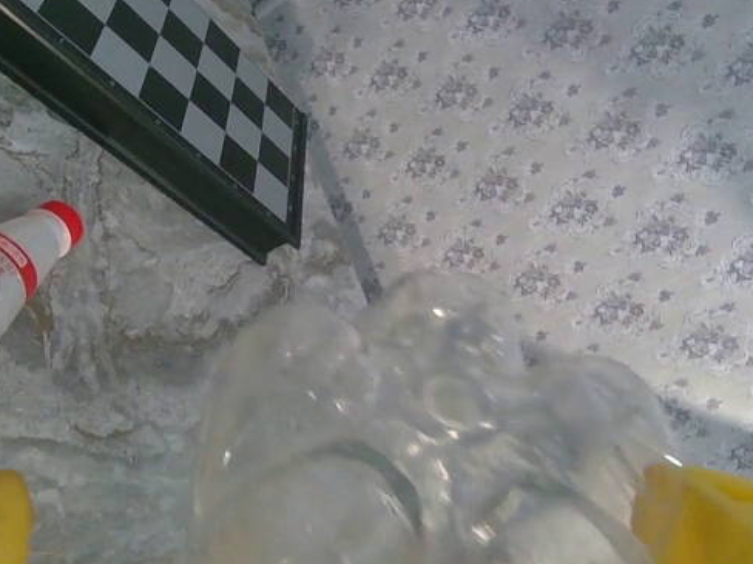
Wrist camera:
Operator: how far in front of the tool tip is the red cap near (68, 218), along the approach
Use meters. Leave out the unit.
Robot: 0.257
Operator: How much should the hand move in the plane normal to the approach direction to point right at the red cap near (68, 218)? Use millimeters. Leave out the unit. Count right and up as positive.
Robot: (-149, -49)
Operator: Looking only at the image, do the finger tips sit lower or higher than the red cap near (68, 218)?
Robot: lower
